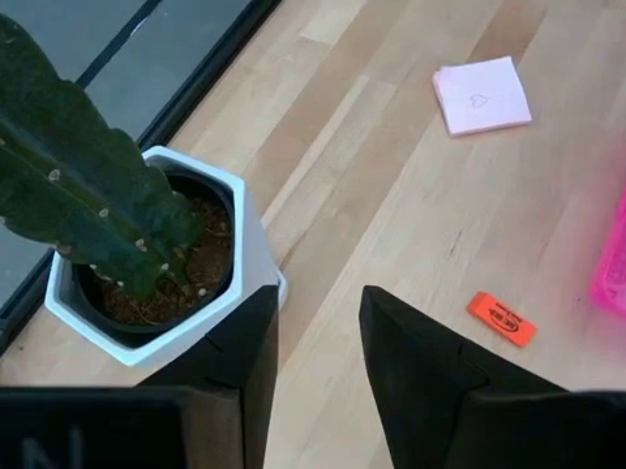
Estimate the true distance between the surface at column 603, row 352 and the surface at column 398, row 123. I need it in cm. 26.5
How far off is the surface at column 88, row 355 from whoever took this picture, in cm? 37.3
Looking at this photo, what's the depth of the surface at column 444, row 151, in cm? 42.1
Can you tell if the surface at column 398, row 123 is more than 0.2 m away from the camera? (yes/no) Yes
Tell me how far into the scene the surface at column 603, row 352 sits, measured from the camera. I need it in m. 0.336
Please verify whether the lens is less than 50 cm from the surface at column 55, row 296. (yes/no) Yes
